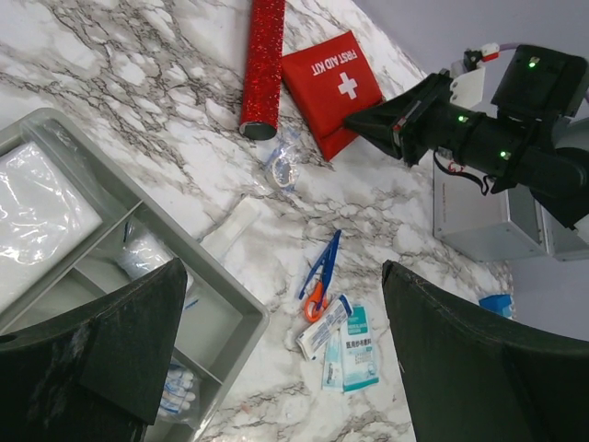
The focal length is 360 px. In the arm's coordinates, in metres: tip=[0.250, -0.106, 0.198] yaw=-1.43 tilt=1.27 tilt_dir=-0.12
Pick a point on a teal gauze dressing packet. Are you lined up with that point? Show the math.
Teal gauze dressing packet: at (359, 356)
Going straight down, the gripper lands at: (140, 303)
Offset right in the image ≈ 0.251 m
Offset up in the image ≈ -0.048 m
Image right, in the arm's axes = (cos(yaw), sin(yaw)) = (cos(-1.43), sin(-1.43)) = (0.140, -0.990)
Image up, in the arm's axes = (-sin(yaw), cos(yaw)) = (0.990, 0.140)
Move = offset right · image right + offset up · image up = 0.251 · (0.140, -0.990) + (-0.048) · (0.990, 0.140) = (-0.012, -0.255) m
Target = tip + move = (0.250, -0.106) + (-0.012, -0.255) = (0.238, -0.361) m
Length of the move = √((-0.012)² + (-0.255)²) = 0.255 m
Lined up (within 0.02 m)? 0.255 ≥ 0.02, so no
